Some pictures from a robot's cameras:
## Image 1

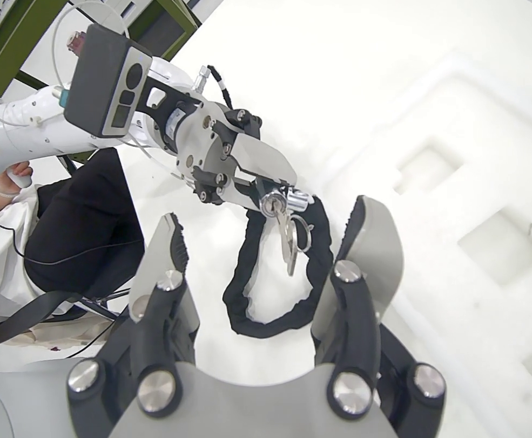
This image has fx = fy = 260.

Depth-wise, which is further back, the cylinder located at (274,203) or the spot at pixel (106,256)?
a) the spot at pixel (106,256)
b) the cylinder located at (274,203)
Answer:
a) the spot at pixel (106,256)
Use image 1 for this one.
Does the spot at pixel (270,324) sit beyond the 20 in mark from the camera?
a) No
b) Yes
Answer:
a) No
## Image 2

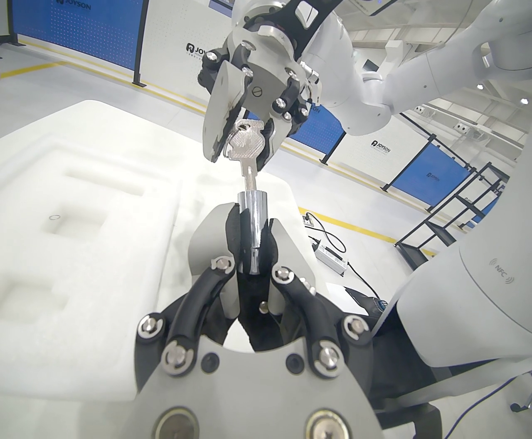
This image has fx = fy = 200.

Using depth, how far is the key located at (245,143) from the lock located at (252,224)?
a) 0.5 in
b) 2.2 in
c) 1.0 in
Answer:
b) 2.2 in
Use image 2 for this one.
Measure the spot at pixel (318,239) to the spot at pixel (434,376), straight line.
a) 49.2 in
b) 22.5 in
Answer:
a) 49.2 in
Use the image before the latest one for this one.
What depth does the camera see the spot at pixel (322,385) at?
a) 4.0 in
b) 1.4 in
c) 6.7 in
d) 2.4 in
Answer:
d) 2.4 in
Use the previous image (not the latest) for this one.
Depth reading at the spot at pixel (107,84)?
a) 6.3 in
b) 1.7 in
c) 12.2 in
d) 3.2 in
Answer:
a) 6.3 in
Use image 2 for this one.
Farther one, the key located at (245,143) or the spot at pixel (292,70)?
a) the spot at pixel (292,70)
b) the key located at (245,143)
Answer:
a) the spot at pixel (292,70)
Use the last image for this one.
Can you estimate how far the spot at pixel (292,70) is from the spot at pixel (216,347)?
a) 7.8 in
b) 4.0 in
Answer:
a) 7.8 in
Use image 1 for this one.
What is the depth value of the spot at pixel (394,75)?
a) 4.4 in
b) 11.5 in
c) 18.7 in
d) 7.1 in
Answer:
b) 11.5 in
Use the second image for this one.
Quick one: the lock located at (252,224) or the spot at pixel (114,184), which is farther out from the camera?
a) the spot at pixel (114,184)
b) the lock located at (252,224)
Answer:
a) the spot at pixel (114,184)
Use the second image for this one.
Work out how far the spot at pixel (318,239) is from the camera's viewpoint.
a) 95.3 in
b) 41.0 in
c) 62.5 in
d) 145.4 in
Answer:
c) 62.5 in
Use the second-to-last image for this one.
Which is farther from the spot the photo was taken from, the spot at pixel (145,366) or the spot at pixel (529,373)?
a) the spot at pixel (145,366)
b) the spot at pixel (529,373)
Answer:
b) the spot at pixel (529,373)
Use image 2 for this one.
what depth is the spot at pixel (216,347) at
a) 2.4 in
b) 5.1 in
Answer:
a) 2.4 in
